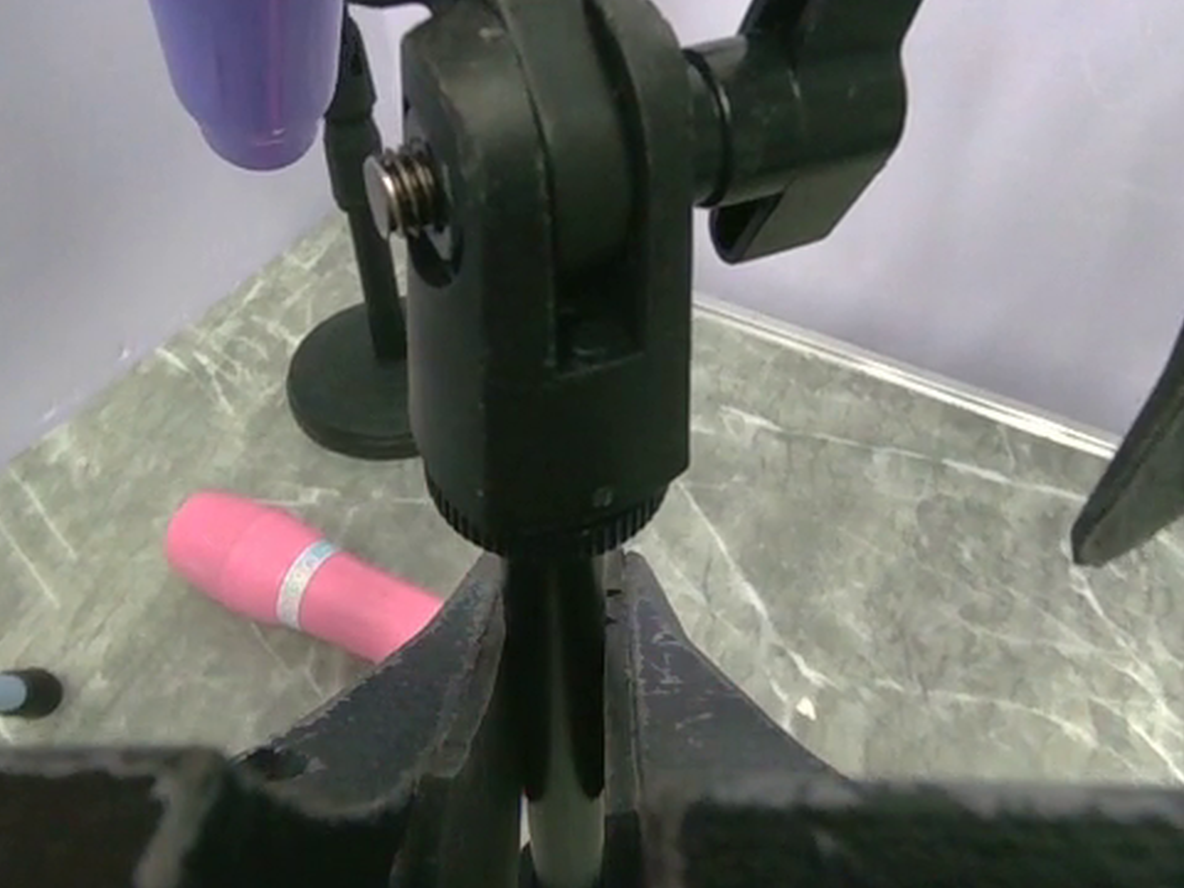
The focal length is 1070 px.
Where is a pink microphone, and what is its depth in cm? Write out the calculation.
Pixel: (247, 551)
Edge pixels: (272, 622), (321, 536)
Span in pixels = √((321 - 272)² + (622 - 536)²) = 99 px
Physical span ≈ 3.8 cm
Depth = focal length × physical span / span in pixels = 1070 × 3.8 / 99 = 41.1 cm
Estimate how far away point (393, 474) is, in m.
0.505
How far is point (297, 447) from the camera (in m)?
0.518
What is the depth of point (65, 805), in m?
0.034
